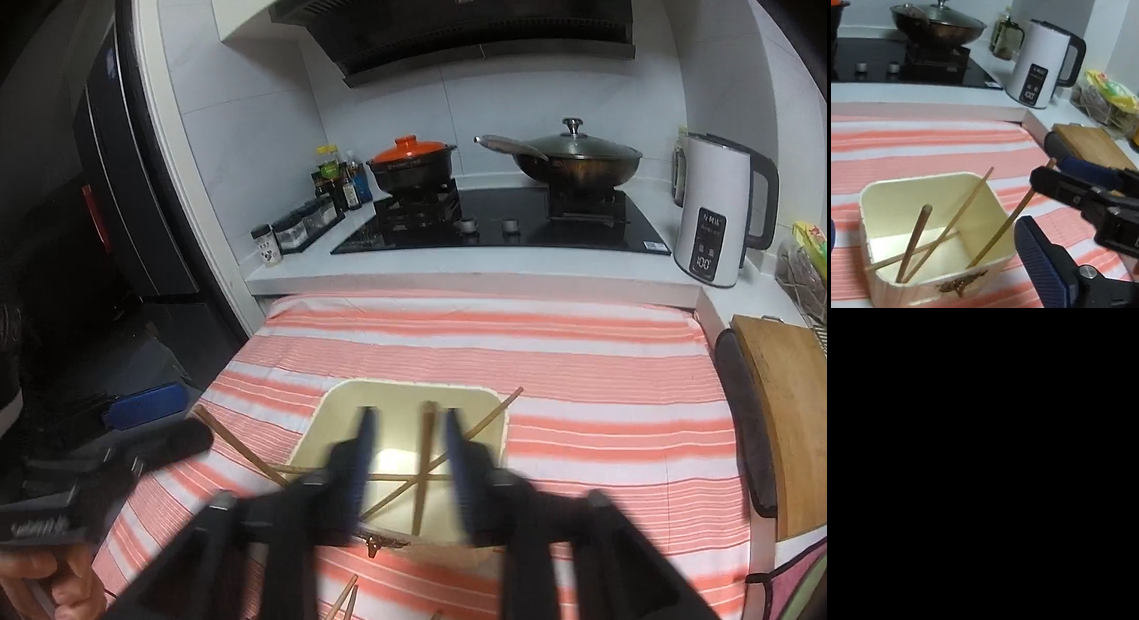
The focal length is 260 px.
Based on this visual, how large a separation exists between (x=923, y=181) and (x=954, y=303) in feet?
0.580

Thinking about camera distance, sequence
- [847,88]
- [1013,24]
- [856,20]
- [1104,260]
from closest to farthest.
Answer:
1. [1104,260]
2. [847,88]
3. [856,20]
4. [1013,24]

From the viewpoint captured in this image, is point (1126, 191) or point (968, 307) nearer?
point (1126, 191)

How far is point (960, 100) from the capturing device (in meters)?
0.649

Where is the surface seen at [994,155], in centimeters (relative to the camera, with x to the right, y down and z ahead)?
(2.3, 0.3, 60.2)

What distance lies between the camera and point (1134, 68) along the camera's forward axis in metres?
0.809

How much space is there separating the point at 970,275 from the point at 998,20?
3.745 feet

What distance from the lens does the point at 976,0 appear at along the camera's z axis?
1026 mm

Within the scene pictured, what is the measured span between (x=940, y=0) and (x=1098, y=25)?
558 millimetres

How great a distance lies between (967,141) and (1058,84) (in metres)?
0.361

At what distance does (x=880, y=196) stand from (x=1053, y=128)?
50.4cm

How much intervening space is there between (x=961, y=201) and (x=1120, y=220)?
0.844 feet

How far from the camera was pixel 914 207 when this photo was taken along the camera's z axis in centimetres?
32.0

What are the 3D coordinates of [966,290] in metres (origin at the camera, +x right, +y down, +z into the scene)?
(-0.015, 0.166, 0.283)

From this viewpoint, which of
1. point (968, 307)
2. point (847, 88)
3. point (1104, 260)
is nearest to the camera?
point (968, 307)

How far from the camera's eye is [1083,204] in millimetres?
148

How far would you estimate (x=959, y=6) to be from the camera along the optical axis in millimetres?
1013

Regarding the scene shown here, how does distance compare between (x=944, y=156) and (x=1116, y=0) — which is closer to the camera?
(x=944, y=156)

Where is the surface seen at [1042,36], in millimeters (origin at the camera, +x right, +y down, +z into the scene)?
(172, -312, 640)

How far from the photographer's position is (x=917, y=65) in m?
0.754

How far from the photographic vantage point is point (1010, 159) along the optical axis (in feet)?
1.999

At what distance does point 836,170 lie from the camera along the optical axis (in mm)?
408
